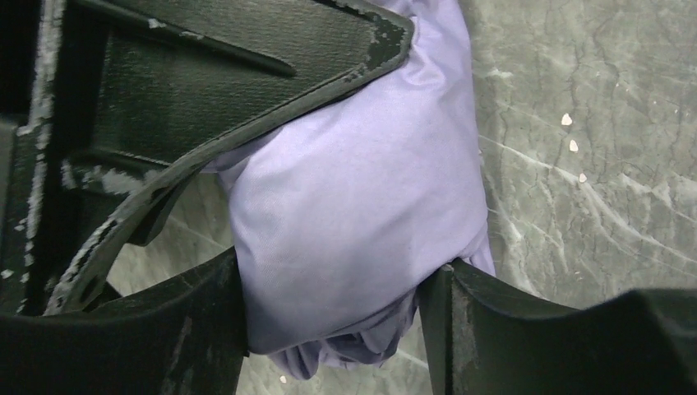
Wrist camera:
Work out how far left or right the lavender fabric at pixel column 354, row 188 is from the claw. I need it in cm. Leave out the unit. Use signs: + is right. Answer: 0.6
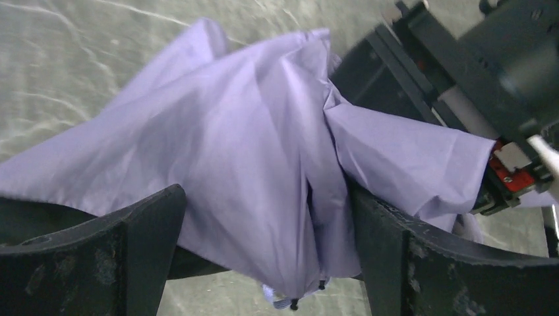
Work out how far left or right the fabric at pixel column 235, row 125 is from the claw. I need it in cm. Leave out the unit. Use signs: + is right. Answer: -1.5
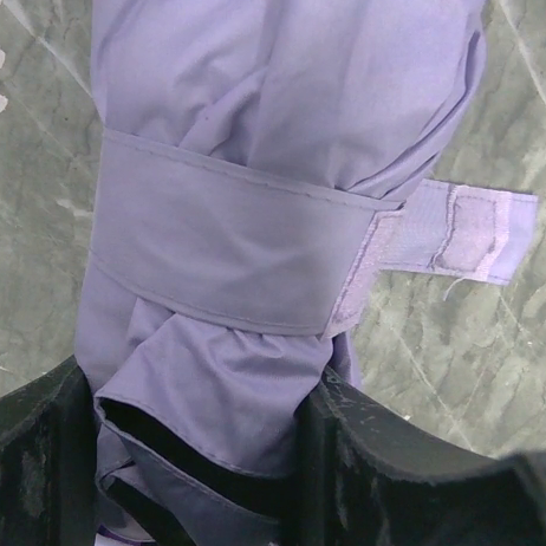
Work out how far left or right the umbrella at pixel column 284, row 104 is from the claw. I need it in cm. Leave out the unit. Positive means right. Answer: 1.7
